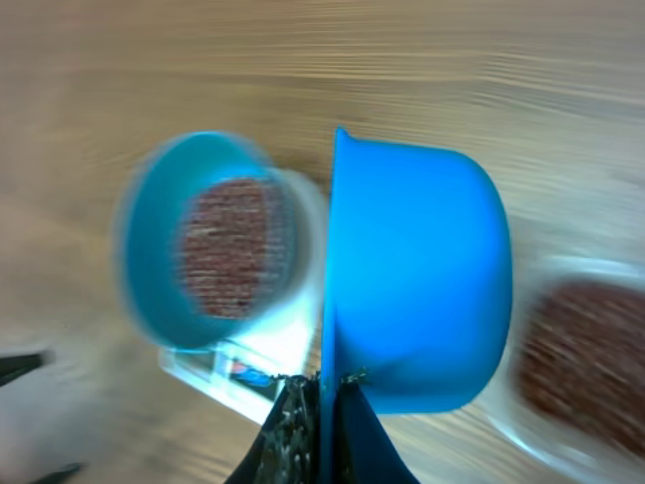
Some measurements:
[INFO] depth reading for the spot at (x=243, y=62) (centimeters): 46.4
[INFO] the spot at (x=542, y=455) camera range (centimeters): 29.3
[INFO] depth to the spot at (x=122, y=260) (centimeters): 36.5
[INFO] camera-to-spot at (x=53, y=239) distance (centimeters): 59.0
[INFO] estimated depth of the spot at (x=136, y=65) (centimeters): 55.0
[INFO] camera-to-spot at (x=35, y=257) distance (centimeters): 60.5
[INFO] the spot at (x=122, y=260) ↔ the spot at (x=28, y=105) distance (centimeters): 46.1
